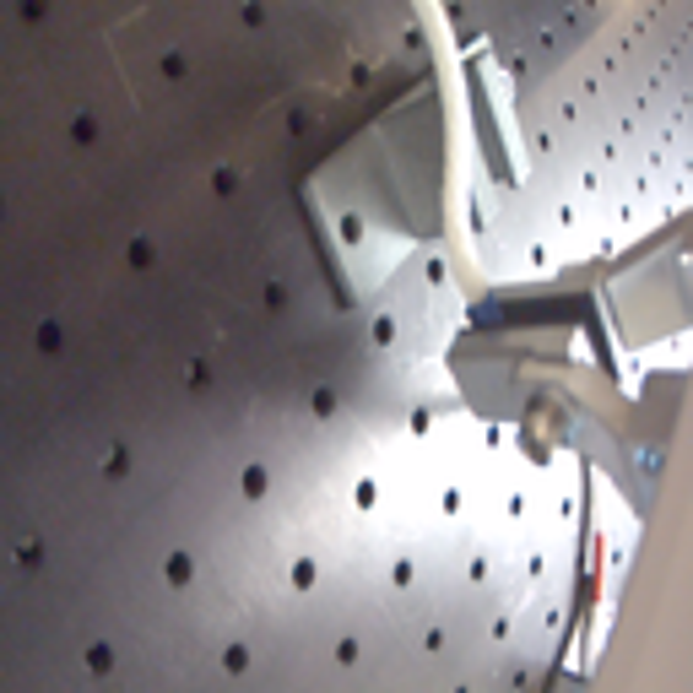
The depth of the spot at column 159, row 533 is 121 millimetres.
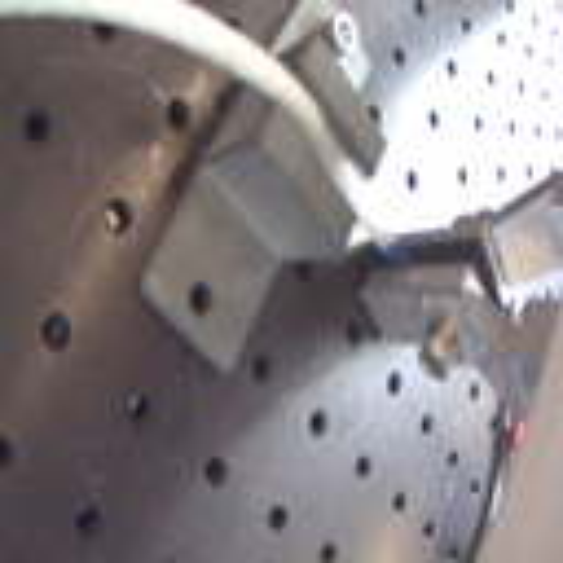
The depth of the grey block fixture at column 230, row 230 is 115 millimetres.
